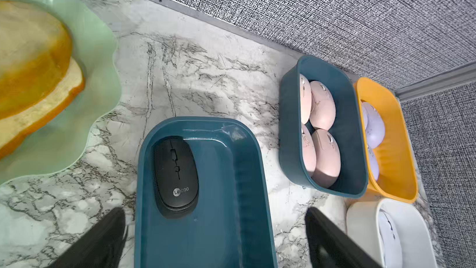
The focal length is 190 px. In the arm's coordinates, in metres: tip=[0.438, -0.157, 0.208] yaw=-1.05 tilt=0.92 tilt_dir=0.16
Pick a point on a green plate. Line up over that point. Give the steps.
Green plate: pixel (59, 149)
Where the gripper would land: (152, 198)
Gap right in the picture: about -0.105 m
Gap up in the picture: about 0.048 m
Picture right, in the arm's axes = (cos(yaw), sin(yaw)) = (cos(-1.05), sin(-1.05)) = (0.498, -0.867)
Picture up, in the arm's axes = (-sin(yaw), cos(yaw)) = (0.867, 0.498)
Move = gap right * picture right + gap up * picture up = -0.105 * (0.498, -0.867) + 0.048 * (0.867, 0.498) = (-0.011, 0.115) m
New position = tip + move = (0.438, -0.157) + (-0.011, 0.115) = (0.427, -0.042) m
Length of the move = sqrt((-0.011)^2 + 0.115^2) = 0.116 m
Already lined up (within 0.02 m)? 0.116 >= 0.02, so no
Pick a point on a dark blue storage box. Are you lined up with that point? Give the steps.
Dark blue storage box: pixel (219, 241)
Where the gripper would land: (152, 198)
Gap right in the picture: about 0.098 m
Gap up in the picture: about -0.054 m
Picture right, in the arm's axes = (cos(yaw), sin(yaw)) = (cos(-1.05), sin(-1.05)) = (0.498, -0.867)
Picture up, in the arm's axes = (-sin(yaw), cos(yaw)) = (0.867, 0.498)
Move = gap right * picture right + gap up * picture up = 0.098 * (0.498, -0.867) + (-0.054) * (0.867, 0.498) = (0.002, -0.112) m
New position = tip + move = (0.438, -0.157) + (0.002, -0.112) = (0.440, -0.269) m
Length of the move = sqrt(0.002^2 + (-0.112)^2) = 0.112 m
Lined up (within 0.02 m)? 0.112 >= 0.02, so no
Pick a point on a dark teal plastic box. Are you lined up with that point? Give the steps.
Dark teal plastic box: pixel (351, 184)
Where the gripper would land: (152, 198)
Gap right in the picture: about 0.336 m
Gap up in the picture: about 0.015 m
Picture right, in the arm's axes = (cos(yaw), sin(yaw)) = (cos(-1.05), sin(-1.05)) = (0.498, -0.867)
Picture up, in the arm's axes = (-sin(yaw), cos(yaw)) = (0.867, 0.498)
Move = gap right * picture right + gap up * picture up = 0.336 * (0.498, -0.867) + 0.015 * (0.867, 0.498) = (0.180, -0.284) m
New position = tip + move = (0.438, -0.157) + (0.180, -0.284) = (0.618, -0.441) m
Length of the move = sqrt(0.180^2 + (-0.284)^2) = 0.336 m
Lined up (within 0.02 m)? 0.336 >= 0.02, so no
